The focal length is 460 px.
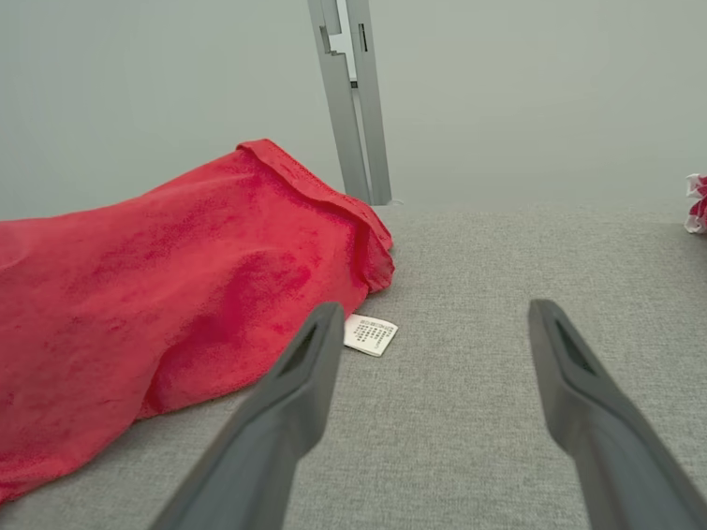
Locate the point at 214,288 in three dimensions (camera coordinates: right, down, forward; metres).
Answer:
(-0.070, 0.012, 0.246)

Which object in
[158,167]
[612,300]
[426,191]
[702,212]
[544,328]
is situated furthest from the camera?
[158,167]

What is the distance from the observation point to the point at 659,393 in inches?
8.02

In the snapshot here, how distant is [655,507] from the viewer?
0.181 feet

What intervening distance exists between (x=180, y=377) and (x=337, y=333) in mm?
163

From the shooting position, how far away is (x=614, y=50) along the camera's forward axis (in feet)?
1.898

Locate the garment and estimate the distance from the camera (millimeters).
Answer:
(119, 307), 227 millimeters

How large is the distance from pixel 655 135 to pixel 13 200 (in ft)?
3.713

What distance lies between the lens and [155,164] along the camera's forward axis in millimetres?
839

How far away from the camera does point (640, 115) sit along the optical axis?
0.611 metres

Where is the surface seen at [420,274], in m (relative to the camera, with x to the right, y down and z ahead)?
(0.047, 0.007, 0.319)

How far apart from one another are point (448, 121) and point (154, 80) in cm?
45.6

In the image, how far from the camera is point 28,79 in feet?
2.650

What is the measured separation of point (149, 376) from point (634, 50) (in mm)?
674

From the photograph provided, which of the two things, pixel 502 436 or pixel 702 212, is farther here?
pixel 702 212

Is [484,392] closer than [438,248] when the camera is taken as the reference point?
Yes

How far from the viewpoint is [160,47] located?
2.394 feet

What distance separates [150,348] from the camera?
0.730 ft
